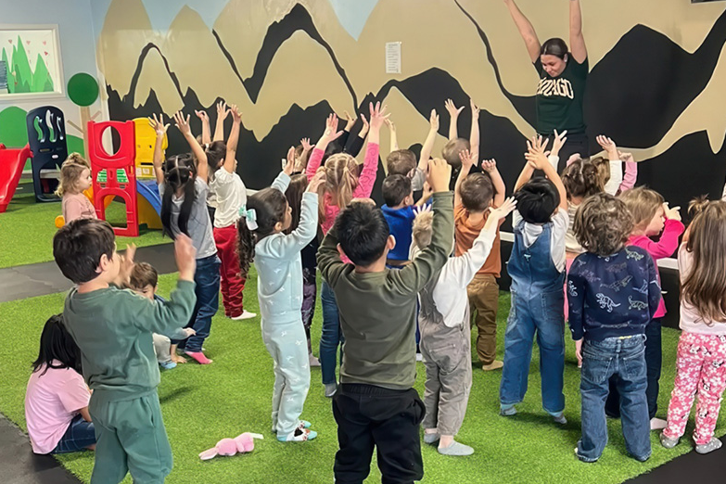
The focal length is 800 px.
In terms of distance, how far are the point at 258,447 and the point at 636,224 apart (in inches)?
82.3

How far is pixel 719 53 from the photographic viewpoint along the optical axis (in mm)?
6219

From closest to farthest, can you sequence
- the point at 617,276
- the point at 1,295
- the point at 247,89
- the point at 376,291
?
1. the point at 376,291
2. the point at 617,276
3. the point at 1,295
4. the point at 247,89

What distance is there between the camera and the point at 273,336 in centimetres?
372

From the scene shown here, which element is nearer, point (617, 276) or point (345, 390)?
point (345, 390)

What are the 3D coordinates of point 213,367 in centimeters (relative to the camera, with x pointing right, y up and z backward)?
(-92, -78, -491)

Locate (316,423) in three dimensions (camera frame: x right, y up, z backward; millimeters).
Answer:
(-238, -930, -4070)

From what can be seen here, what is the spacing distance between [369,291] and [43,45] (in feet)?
45.2

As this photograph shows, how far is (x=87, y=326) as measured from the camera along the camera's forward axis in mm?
2708

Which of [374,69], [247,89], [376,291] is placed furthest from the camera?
[247,89]

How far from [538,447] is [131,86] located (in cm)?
1179

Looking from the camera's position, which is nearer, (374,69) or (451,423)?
(451,423)

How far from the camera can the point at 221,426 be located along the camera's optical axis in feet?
13.3

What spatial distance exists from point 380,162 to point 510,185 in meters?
1.74

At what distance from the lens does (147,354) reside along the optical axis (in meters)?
2.84

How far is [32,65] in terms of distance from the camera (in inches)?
574

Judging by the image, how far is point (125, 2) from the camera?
13.5m

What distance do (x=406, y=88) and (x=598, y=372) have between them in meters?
5.80

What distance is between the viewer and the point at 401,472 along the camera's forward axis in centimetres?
275

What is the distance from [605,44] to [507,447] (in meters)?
4.32

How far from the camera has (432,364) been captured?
11.7 feet

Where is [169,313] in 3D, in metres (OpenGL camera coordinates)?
(-0.65, -0.24, -2.67)

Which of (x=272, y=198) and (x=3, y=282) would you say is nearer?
(x=272, y=198)
